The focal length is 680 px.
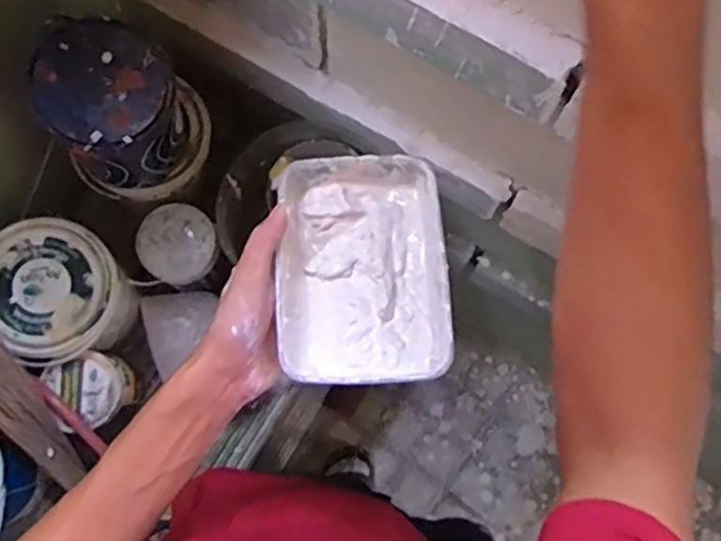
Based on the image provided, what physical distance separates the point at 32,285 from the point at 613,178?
2.529 ft

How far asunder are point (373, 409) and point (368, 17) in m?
1.059

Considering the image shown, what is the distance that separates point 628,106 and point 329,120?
61.5 centimetres

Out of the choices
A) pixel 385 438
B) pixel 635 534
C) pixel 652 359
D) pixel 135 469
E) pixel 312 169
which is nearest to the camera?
pixel 635 534

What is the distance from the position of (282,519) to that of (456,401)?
105.2 centimetres

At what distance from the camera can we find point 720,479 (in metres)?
1.492

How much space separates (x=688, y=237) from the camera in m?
0.296

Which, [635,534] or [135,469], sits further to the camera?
[135,469]

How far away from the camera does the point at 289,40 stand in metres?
0.839

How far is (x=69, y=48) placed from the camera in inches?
28.98

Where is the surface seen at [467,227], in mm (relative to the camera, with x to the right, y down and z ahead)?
(174, -69, 1097)

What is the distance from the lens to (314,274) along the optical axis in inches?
19.57

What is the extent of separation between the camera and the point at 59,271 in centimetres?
86.8

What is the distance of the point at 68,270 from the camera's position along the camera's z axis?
0.870 m

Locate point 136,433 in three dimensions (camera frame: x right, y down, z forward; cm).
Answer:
(-14.5, 10.6, 44.2)

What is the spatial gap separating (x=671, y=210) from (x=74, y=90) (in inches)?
25.66

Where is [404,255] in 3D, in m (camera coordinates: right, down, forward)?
(0.032, -0.011, 0.498)

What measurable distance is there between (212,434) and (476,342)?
45.41 inches

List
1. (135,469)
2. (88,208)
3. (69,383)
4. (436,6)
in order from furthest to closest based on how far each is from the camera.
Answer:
(88,208), (69,383), (436,6), (135,469)

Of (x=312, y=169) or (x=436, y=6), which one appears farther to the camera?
(x=436, y=6)

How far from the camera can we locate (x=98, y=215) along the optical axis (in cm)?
102.2

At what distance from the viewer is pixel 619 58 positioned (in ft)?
0.906
